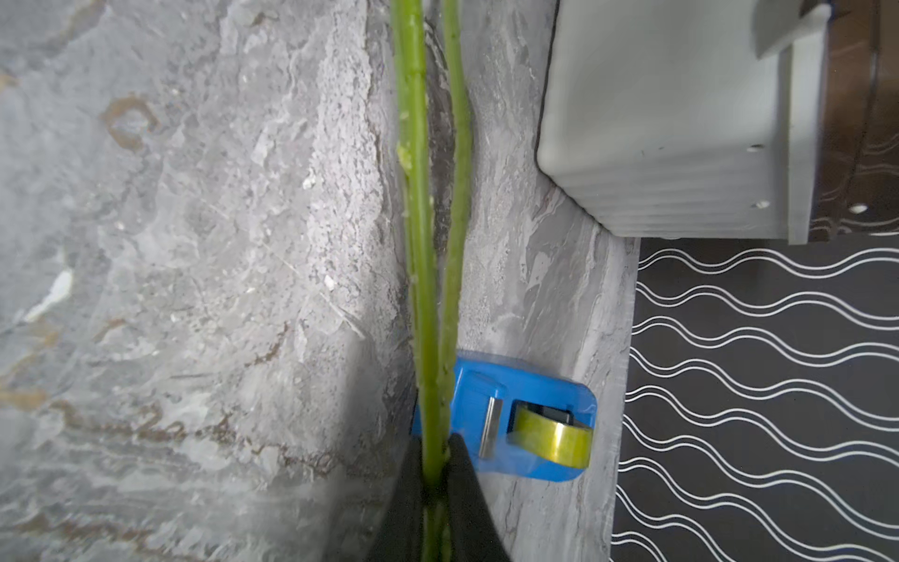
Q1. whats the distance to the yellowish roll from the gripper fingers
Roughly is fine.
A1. 10 cm

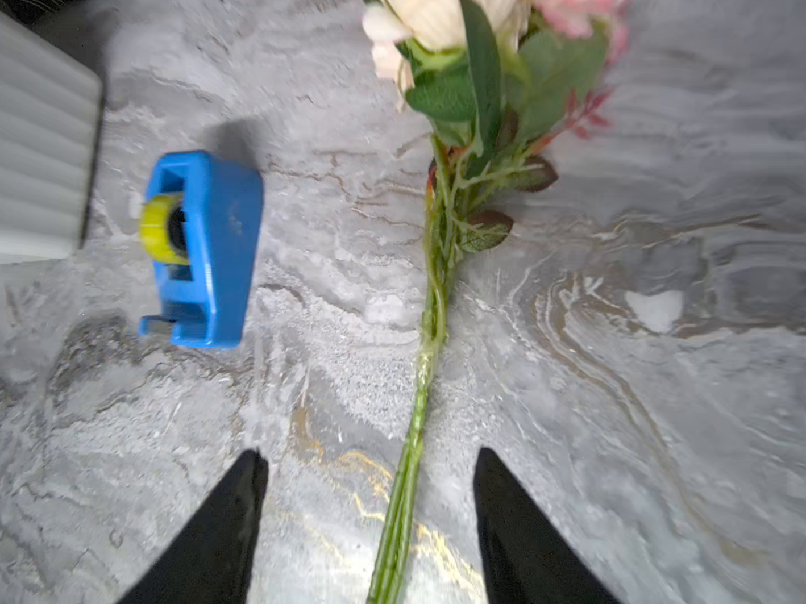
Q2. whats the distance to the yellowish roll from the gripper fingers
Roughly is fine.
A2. 19 cm

